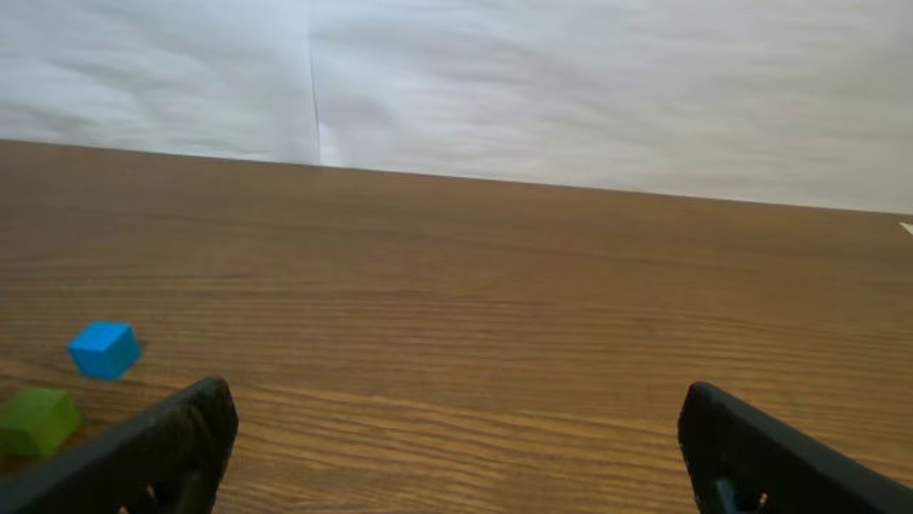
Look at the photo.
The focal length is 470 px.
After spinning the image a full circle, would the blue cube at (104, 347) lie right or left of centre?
Left.

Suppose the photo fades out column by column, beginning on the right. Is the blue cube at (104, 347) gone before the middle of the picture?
No.

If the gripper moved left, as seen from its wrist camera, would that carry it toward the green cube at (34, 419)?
Yes.

